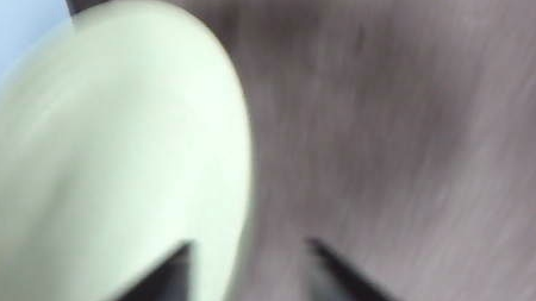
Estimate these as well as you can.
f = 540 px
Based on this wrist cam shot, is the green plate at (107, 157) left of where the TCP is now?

Yes.

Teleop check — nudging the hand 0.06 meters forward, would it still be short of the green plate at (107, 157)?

Yes.

